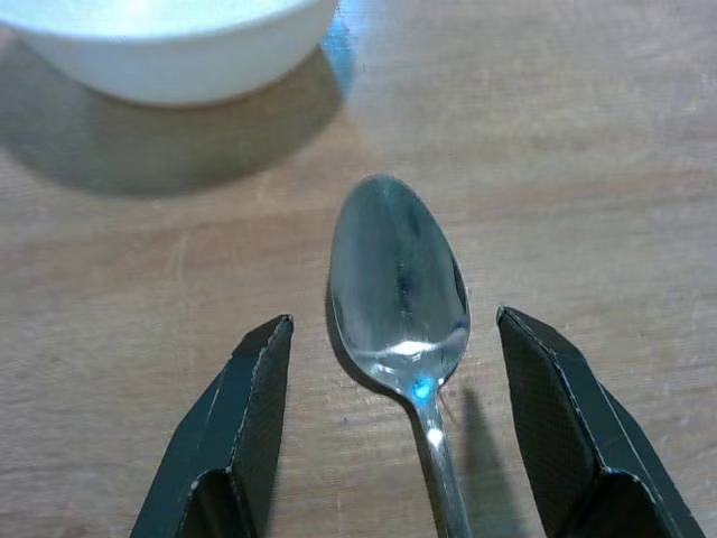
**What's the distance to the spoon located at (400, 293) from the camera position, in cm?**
12 cm

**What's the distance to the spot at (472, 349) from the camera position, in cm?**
12 cm

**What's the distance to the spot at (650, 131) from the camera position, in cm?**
17 cm

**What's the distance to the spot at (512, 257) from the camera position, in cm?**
14 cm

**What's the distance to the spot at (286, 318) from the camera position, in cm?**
9 cm

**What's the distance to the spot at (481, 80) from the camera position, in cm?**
17 cm

